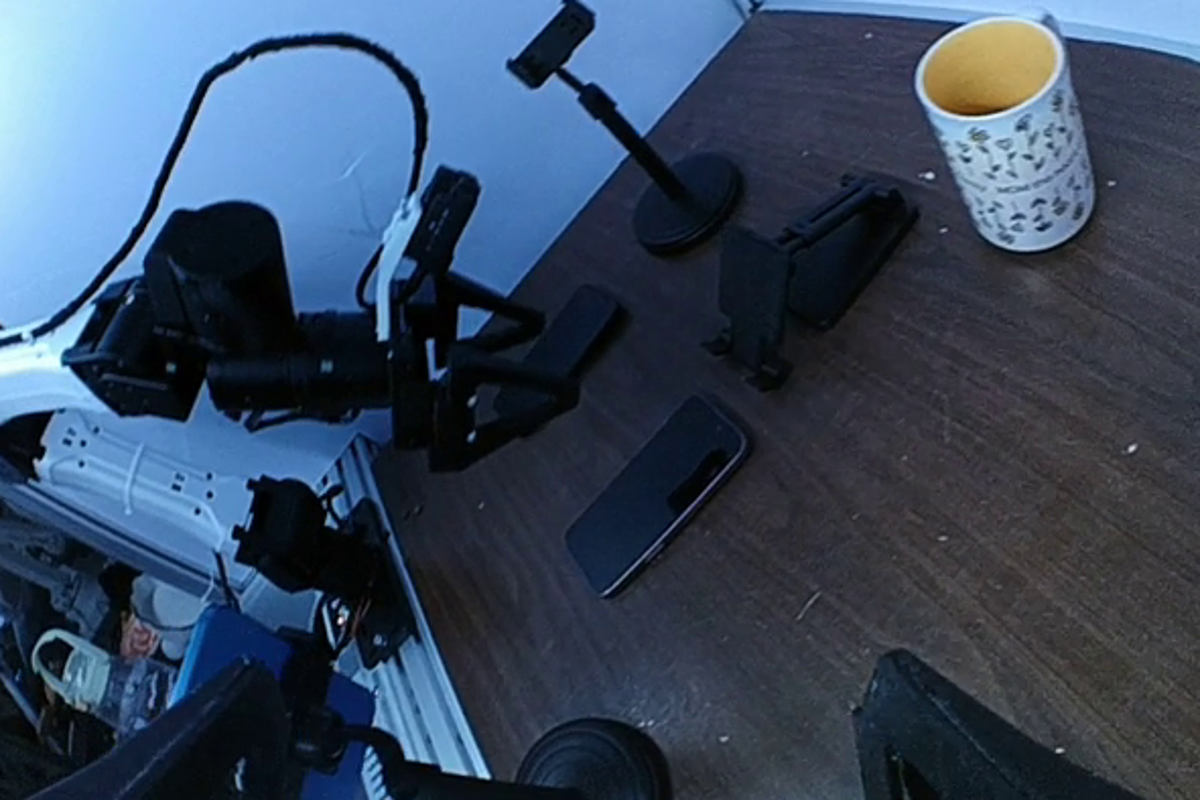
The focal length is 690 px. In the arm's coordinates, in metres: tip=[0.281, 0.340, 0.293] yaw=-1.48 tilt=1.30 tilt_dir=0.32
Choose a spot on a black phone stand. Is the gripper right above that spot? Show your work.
Black phone stand: at (819, 254)
Spot straight below the gripper: (943, 783)
Offset right in the image ≈ 0.028 m, after correcting for the viewing angle (in raw pixels, the point is left of the landing spot)
Offset up in the image ≈ 0.352 m
Image right, in the arm's axes = (cos(yaw), sin(yaw)) = (cos(-1.48), sin(-1.48)) = (0.091, -0.996)
Image up, in the arm's axes = (-sin(yaw), cos(yaw)) = (0.996, 0.091)
Move = offset right × image right + offset up × image up = 0.028 × (0.091, -0.996) + 0.352 × (0.996, 0.091) = (0.353, 0.004) m
Target = tip + move = (0.281, 0.340) + (0.353, 0.004) = (0.634, 0.344) m
Length of the move = √(0.353² + 0.004²) = 0.353 m
Lined up (within 0.02 m)? 0.353 ≥ 0.02, so no
